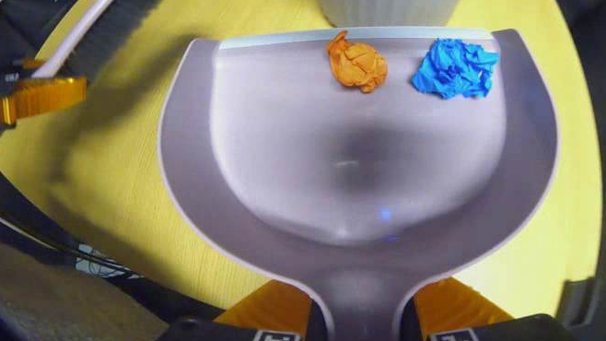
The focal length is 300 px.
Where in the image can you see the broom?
(97, 22)

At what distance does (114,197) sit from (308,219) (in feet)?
0.662

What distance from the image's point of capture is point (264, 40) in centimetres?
17.3

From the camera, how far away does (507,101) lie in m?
0.138

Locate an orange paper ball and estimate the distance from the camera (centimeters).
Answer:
(356, 63), 15.9 centimeters

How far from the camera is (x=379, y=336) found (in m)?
0.087

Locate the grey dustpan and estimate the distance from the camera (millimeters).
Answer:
(359, 161), 162 millimeters

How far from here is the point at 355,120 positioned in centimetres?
16.5

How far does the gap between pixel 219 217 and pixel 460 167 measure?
0.132 meters

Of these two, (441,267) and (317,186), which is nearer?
(441,267)

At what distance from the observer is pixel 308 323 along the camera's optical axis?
90 millimetres

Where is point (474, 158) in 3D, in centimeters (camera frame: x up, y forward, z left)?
(0.5, 14.4, -9.5)

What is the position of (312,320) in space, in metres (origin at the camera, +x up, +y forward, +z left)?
(-0.061, 0.093, -0.001)

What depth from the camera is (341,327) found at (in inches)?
3.68

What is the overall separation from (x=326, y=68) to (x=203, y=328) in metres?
0.165

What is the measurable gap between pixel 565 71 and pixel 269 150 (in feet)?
0.916

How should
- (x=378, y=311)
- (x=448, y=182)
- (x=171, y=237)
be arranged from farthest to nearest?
(x=171, y=237) > (x=448, y=182) > (x=378, y=311)

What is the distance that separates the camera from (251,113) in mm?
181

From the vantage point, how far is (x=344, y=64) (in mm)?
161

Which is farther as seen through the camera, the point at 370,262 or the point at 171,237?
the point at 171,237

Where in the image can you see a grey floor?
[64, 317]
